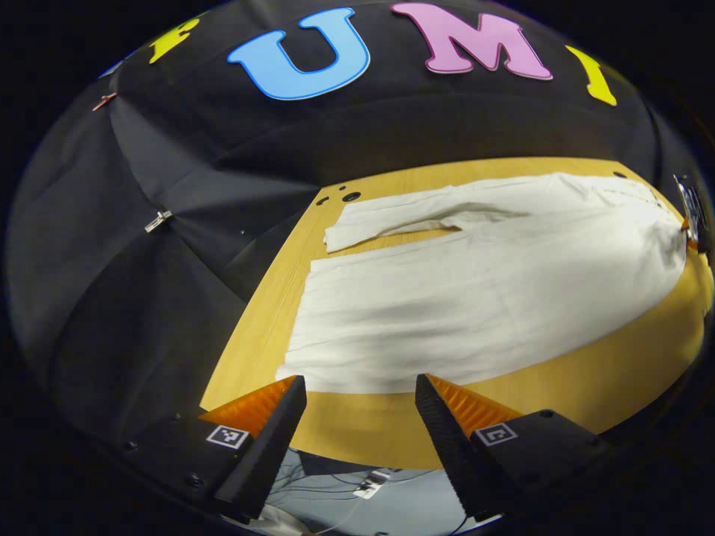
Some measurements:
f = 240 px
Q: How far away from the viewer does the clip at (156, 221) sit in millimetres? Leave out the unit.
A: 584
Q: How far away from the viewer does the point at (507, 134) sit in millimetres? Leave out the unit.
A: 450
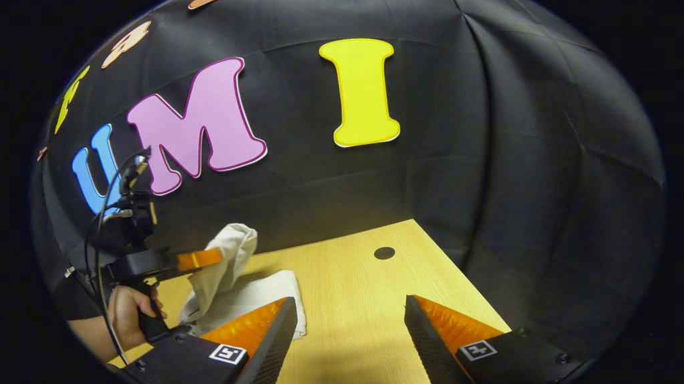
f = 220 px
Q: How far away from the viewer does the desk at (369, 324) sit in millimetres? Leave out the unit.
A: 322
Q: How far away from the viewer does the trousers at (249, 293) sit in millimetres? Leave out the unit.
A: 454
